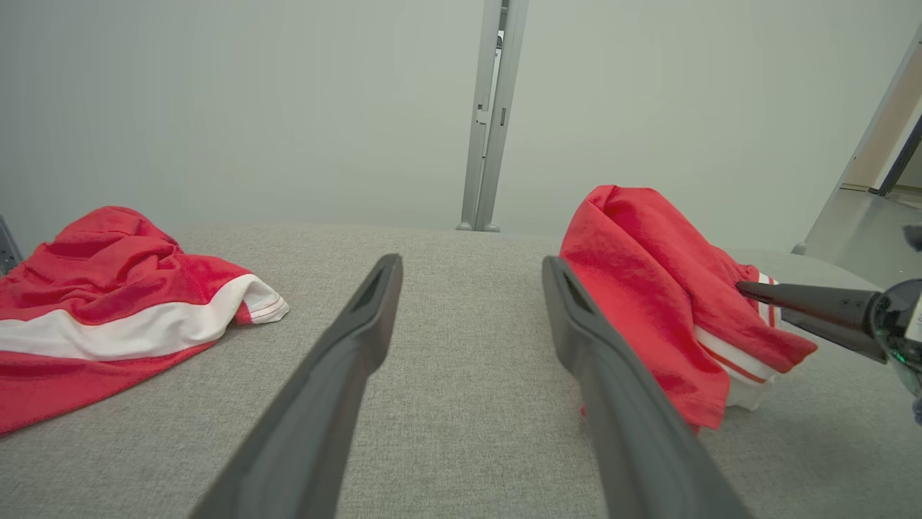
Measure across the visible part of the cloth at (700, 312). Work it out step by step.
Real size ≈ 18.6 cm
Edges: (603, 186), (763, 394)
Apparent size = √((763 − 603)² + (394 − 186)²) = 262 px
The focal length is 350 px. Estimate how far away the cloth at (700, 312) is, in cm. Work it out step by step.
Distance from the camera = focal length × real size / apparent size = 350 × 18.6 / 262 = 24.8 cm
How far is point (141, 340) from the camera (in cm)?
23.0
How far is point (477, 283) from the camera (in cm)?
35.6
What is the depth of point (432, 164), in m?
0.750
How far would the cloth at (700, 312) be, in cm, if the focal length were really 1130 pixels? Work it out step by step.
Distance from the camera = focal length × real size / apparent size = 1130 × 18.6 / 262 = 80.2 cm
